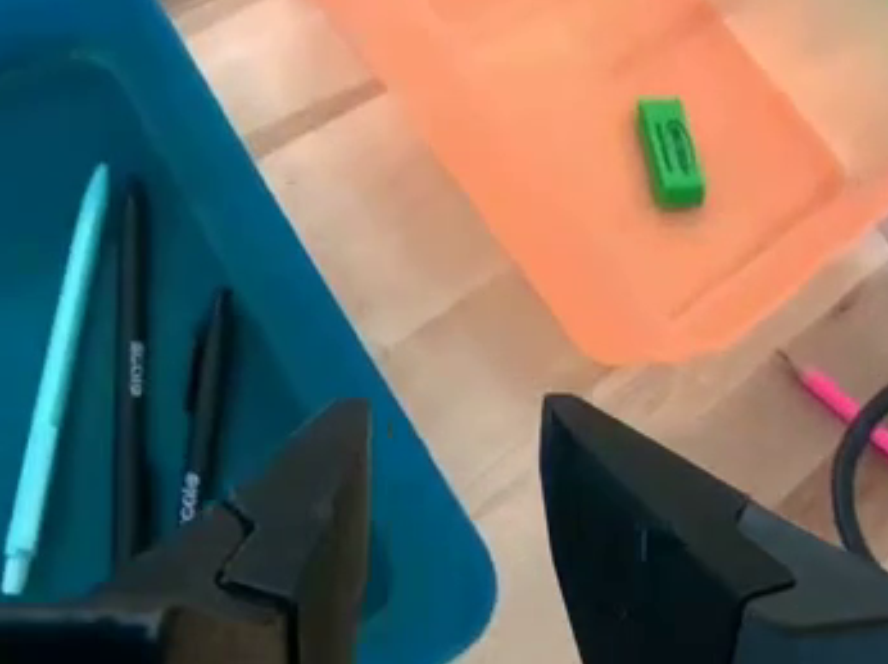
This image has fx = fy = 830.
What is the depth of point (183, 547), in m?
0.07
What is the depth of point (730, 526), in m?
0.07
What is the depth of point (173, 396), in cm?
28.6
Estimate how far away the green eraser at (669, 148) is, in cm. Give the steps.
True size ≈ 4.9 cm
Edges: (657, 99), (683, 206)
Size in pixels = √((683 − 657)² + (206 − 99)²) = 110 px
Depth = focal length × true size / size in pixels = 830 × 4.9 / 110 = 37.0 cm
